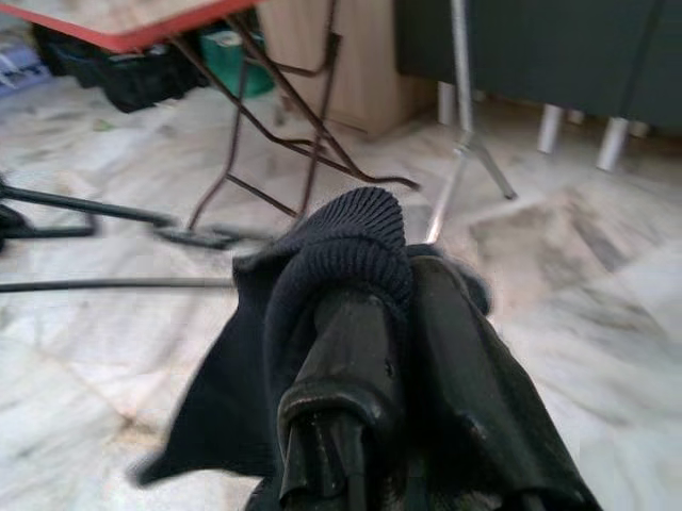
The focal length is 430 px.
**Question:** How far away does pixel column 318, row 141 sit from the point where this was shot?
**Answer:** 107.8 centimetres.

**Question:** Please compare the knit cloth at column 341, row 256 and pixel column 67, row 380 and say which is nearer to the camera.
**Answer:** The knit cloth at column 341, row 256.

**Question:** How much distance separates the camera from pixel column 141, row 360?
**Answer:** 103.8 centimetres.

**Question:** camera to pixel column 624, row 282 distance pls
**Answer:** 100.2 centimetres.

**Question:** For this image, determine the depth of pixel column 122, row 492.
**Answer:** 81.4 centimetres.

**Question:** Estimate how far from the lens pixel column 609, row 314 is.
**Answer:** 94.4 centimetres.

**Question:** what is distance of pixel column 645, row 254 to the camera
**Answer:** 106.0 centimetres.

